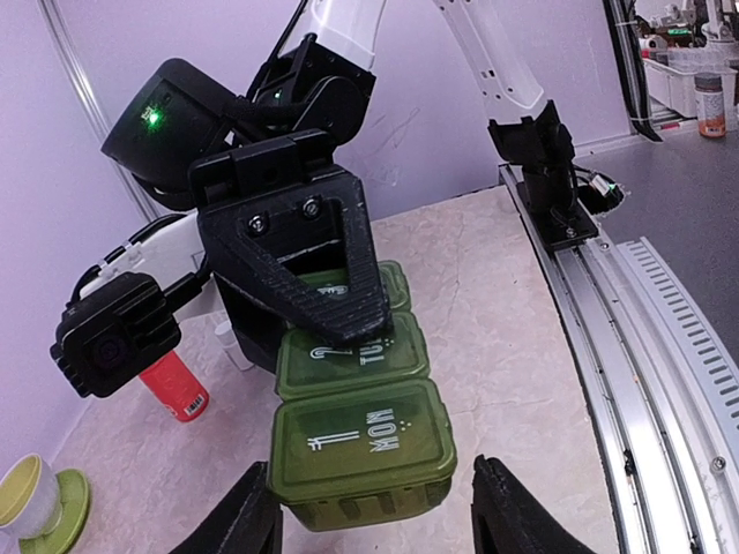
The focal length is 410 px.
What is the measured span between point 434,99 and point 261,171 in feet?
1.933

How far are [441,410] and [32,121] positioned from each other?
2.870 feet

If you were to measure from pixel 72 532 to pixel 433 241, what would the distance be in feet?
1.964

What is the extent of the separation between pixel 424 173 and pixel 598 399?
1.808 feet

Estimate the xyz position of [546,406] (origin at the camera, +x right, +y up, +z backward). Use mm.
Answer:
(136, -100, -286)

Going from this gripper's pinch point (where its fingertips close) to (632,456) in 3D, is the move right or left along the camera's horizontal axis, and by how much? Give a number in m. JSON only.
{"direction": "right", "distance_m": 0.178}

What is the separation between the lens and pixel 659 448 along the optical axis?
0.213 metres

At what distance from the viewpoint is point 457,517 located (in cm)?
24.1

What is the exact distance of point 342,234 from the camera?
152 mm

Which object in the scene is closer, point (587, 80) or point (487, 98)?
point (487, 98)

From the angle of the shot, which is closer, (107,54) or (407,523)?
(407,523)

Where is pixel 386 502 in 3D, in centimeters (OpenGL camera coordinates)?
(0.3, -4.7, -7.7)

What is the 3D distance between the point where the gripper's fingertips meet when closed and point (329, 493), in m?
0.023

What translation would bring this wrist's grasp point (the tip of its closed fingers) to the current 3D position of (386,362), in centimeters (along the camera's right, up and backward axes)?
(0.3, 2.9, -0.7)

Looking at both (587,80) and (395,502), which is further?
(587,80)

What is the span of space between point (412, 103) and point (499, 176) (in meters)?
0.205

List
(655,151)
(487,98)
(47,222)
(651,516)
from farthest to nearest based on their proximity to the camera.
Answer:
(47,222) → (655,151) → (487,98) → (651,516)

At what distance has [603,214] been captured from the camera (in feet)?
1.492

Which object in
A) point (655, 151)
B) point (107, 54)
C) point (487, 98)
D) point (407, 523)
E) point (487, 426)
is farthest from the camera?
point (107, 54)

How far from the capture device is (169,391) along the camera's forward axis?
0.413 metres

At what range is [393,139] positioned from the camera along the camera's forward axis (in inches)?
27.75

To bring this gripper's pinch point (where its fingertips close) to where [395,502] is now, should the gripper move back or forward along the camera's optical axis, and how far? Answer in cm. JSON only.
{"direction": "back", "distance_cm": 1.7}

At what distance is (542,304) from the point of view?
1.251ft

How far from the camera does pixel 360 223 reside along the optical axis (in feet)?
0.461

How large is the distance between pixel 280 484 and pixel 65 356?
0.104 m

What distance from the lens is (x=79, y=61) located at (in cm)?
64.8

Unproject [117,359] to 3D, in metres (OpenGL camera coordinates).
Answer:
(-0.100, -0.032, -0.138)
